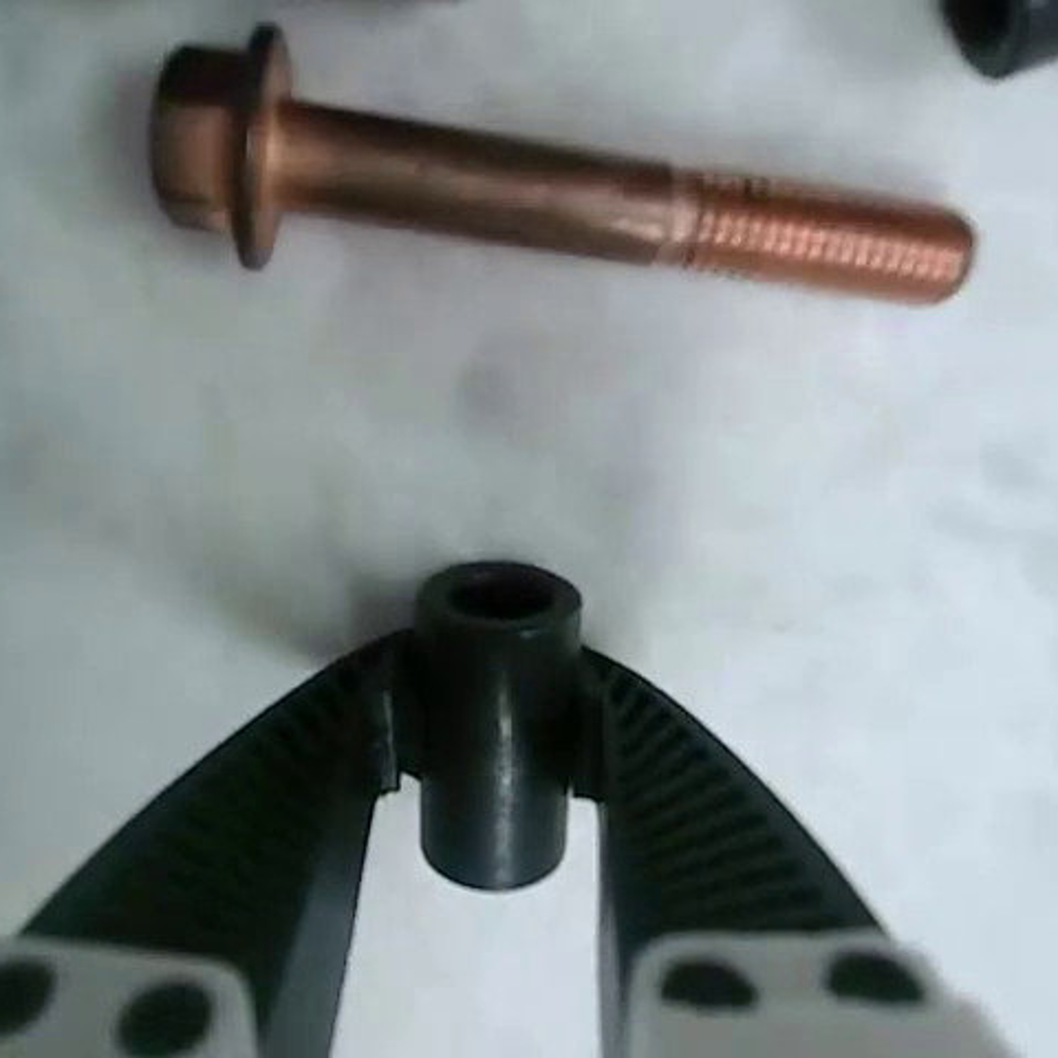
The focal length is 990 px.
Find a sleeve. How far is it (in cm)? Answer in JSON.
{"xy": [497, 761], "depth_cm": 12.8}
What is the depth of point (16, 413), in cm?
13.6
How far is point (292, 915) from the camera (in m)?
0.086
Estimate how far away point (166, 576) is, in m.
0.148
